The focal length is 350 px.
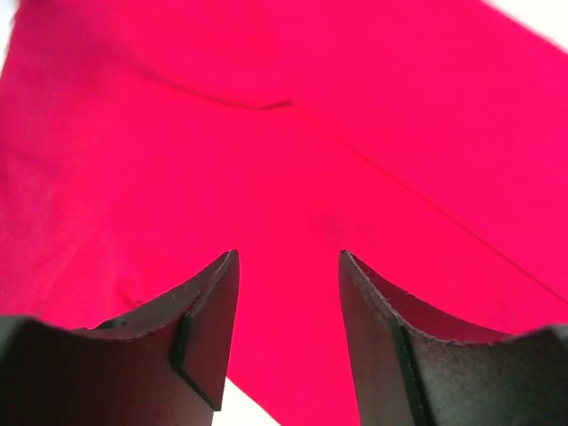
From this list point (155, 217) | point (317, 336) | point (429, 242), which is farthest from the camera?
point (155, 217)

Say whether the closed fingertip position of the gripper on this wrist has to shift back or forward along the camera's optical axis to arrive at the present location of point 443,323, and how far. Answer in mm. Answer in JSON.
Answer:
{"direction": "back", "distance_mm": 75}

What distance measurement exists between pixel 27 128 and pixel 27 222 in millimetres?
85

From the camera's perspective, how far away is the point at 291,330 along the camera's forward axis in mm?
271

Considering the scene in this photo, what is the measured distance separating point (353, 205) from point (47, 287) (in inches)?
11.35

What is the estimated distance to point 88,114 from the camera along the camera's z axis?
0.968ft

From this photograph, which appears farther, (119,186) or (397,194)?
(119,186)

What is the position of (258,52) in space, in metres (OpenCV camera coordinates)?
(-0.024, -0.122, 0.255)

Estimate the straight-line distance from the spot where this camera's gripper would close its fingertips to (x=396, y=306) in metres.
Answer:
0.07

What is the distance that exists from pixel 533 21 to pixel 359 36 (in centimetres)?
10.8

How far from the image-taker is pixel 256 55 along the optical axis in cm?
25.6

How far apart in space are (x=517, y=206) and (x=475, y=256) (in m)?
0.04

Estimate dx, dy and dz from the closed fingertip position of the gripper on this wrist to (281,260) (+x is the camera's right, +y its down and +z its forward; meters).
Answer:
(-0.006, 0.014, 0.118)

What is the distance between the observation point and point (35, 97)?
0.997 ft

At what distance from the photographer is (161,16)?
0.27m

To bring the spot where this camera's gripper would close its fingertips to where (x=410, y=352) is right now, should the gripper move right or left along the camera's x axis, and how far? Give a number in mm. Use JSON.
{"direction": "right", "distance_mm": 23}

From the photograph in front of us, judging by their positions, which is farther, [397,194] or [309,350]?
[309,350]

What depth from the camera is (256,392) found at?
0.924ft

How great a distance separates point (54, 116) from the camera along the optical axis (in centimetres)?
30.2

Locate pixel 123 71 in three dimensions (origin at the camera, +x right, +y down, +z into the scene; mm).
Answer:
(-137, -121, 284)

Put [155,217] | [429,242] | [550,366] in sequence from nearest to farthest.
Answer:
[550,366], [429,242], [155,217]

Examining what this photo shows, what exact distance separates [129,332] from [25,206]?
33.1 centimetres

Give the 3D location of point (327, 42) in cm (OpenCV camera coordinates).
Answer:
(2.6, -12.5, 24.6)

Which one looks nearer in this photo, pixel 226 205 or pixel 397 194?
pixel 397 194

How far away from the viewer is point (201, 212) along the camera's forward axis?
28.0 cm

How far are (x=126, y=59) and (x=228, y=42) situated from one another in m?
0.09

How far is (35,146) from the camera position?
309 mm
